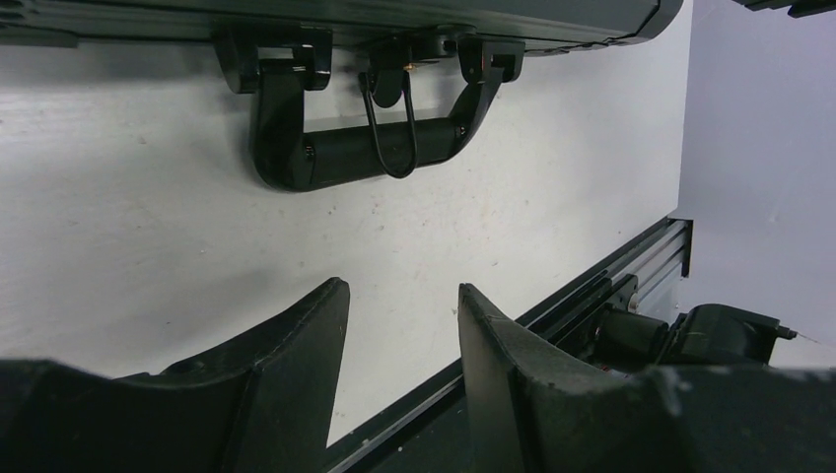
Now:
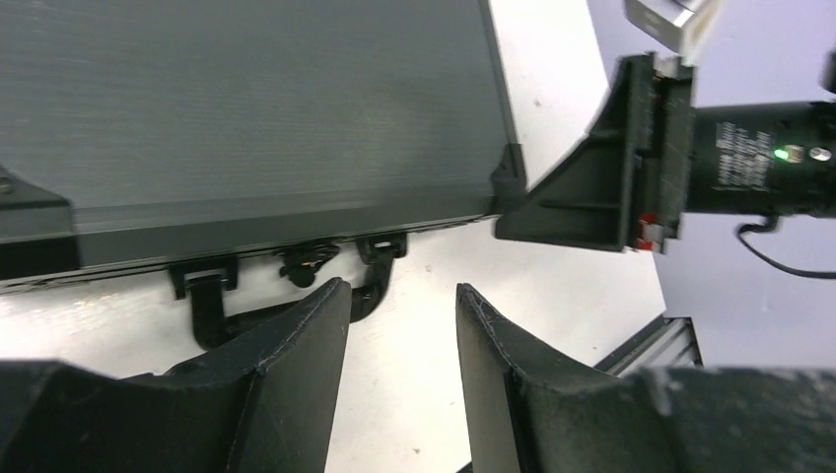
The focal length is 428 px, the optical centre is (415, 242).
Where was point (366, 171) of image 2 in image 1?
out of view
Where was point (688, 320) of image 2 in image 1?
[688, 223]
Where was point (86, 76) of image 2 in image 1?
out of view
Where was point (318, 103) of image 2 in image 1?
out of view
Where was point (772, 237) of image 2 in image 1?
[815, 144]
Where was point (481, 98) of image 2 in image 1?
out of view
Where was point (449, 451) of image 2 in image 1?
hidden
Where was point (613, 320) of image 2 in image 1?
[638, 206]
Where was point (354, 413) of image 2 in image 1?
[399, 257]
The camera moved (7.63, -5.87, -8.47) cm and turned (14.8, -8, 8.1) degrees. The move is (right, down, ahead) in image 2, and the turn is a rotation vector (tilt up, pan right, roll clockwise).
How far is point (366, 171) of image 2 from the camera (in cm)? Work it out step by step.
In image 1: out of view, so can't triangulate
Depth ≈ 23.3 cm
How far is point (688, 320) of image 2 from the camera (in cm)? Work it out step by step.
In image 1: (688, 223)
Lens distortion: small
Without the rotation = (688, 223) rotated by (-14.8, 8, -8.1) degrees = (787, 291)
Disparity in x = 787 − 688 = 99 px
Pixels from centre = 787 − 415 = 372 px
Depth = (focal length × move right − pixels from centre × move ahead) ÷ disparity = (428 × 7.63 − 372 × (-8.47)) ÷ 99 = (3265.64 − (-3150.84)) ÷ 99 = 6416.48 ÷ 99 = 64.8 cm
